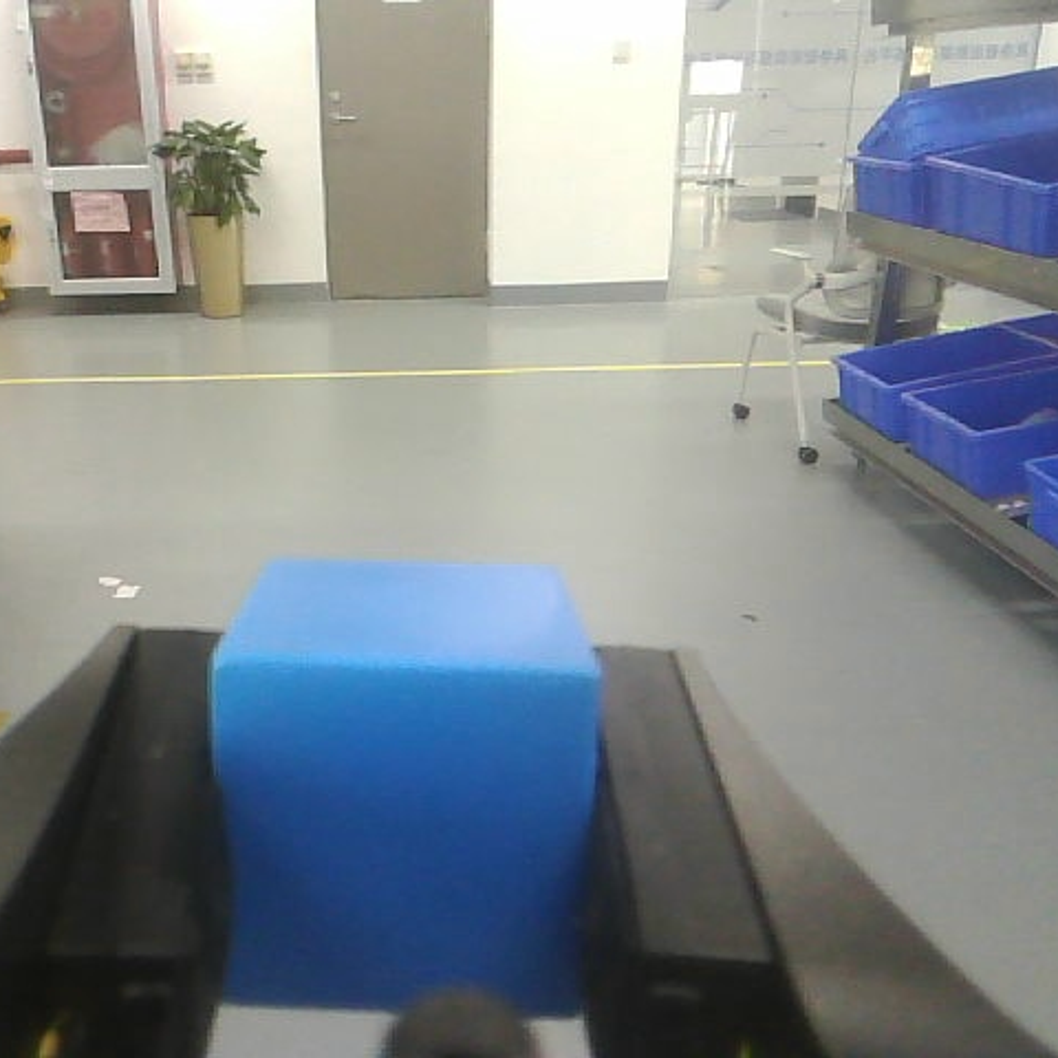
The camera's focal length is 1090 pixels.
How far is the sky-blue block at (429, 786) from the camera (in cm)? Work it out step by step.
Actual size ≈ 3.1 cm
Endpoints: (221, 782), (593, 790)
Size in pixels = √((593 - 221)² + (790 - 782)²) = 372 px
Distance from the camera = focal length · actual size / size in pixels = 1090 · 3.1 / 372 = 9.1 cm
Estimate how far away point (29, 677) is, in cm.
218.0
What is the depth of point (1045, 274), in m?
2.100
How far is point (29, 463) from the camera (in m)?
3.452
